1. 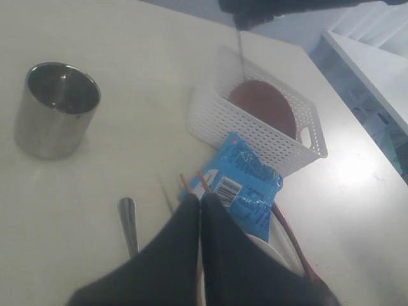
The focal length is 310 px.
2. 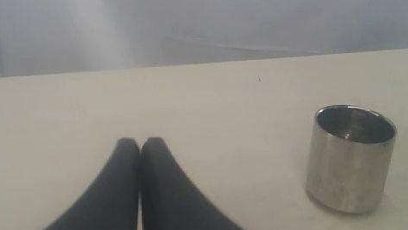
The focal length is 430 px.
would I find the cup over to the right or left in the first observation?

Left.

